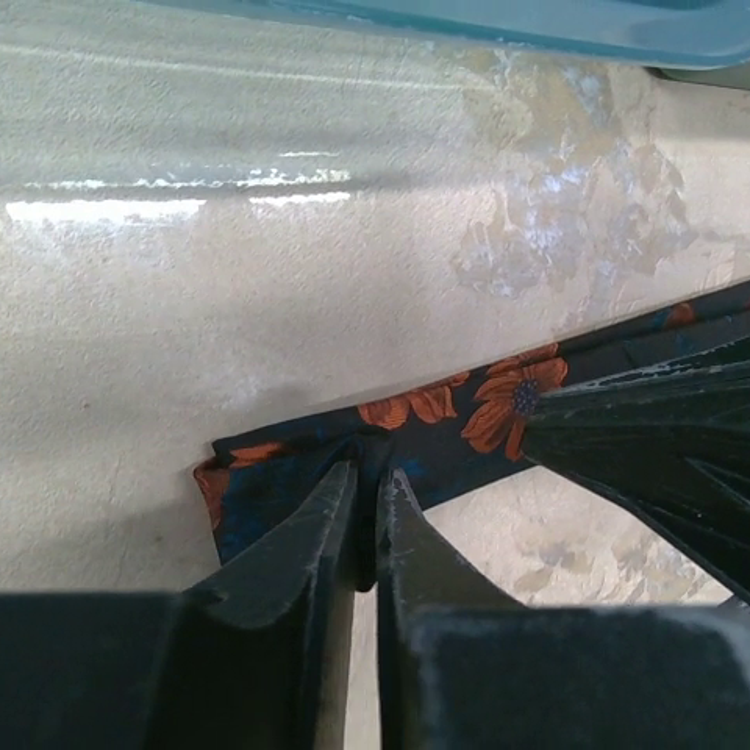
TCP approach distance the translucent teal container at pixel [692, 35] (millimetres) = 54
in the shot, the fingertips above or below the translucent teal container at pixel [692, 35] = below
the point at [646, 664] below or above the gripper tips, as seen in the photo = below
